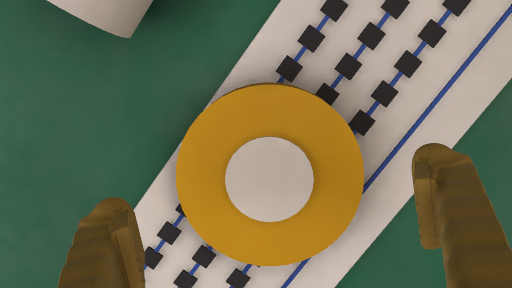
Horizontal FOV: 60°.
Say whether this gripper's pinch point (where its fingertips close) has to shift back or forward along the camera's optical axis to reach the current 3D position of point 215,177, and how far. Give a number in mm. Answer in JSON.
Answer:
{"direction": "forward", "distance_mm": 51}

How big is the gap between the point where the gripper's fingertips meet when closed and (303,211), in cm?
5.9

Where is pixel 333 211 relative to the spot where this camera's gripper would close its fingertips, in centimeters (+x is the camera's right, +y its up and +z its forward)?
(4.1, -1.1, 5.3)

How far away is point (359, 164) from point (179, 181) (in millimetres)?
115

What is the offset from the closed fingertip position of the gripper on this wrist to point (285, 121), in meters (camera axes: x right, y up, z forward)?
(0.009, 0.047, 0.042)

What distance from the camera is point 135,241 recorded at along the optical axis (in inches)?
8.17

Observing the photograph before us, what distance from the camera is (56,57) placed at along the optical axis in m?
0.294

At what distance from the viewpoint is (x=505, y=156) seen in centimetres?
29.9

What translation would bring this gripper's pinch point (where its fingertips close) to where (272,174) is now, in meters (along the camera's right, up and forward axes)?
(0.001, 0.014, 0.047)

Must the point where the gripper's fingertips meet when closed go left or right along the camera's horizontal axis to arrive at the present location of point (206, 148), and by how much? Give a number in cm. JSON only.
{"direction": "left", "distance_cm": 4.1}

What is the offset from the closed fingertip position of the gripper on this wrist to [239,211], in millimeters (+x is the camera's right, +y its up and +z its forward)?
(-20, -11, 55)

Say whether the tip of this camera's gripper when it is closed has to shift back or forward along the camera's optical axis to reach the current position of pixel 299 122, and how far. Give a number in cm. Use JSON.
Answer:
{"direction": "forward", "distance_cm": 4.2}

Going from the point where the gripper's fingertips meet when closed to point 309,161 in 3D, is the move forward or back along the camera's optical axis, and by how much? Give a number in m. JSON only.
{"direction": "forward", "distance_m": 0.045}

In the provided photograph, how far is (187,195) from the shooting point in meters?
0.285

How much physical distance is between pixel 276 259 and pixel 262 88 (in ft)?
0.371

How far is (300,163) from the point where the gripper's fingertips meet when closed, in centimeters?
5.3

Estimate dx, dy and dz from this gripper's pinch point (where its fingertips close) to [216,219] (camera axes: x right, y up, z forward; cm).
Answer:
(-3.5, -1.6, 5.6)

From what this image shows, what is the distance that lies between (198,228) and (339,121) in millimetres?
114

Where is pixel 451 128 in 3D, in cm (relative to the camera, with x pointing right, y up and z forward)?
(13.0, 1.0, 29.3)

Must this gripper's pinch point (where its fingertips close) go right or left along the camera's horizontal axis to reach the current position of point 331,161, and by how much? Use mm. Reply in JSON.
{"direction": "right", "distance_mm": 38}
